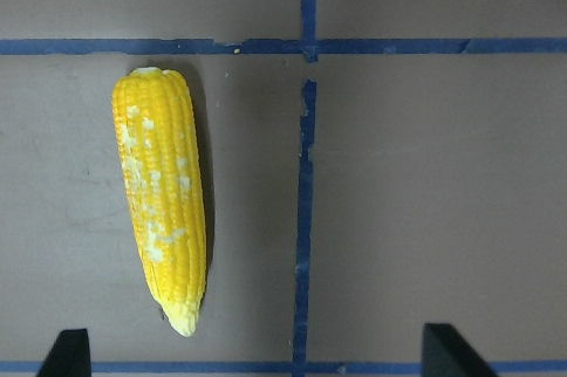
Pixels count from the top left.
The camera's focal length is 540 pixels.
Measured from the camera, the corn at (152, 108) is 31.8 centimeters away.
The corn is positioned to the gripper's left.
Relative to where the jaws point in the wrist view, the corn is 6.1 centimeters up.
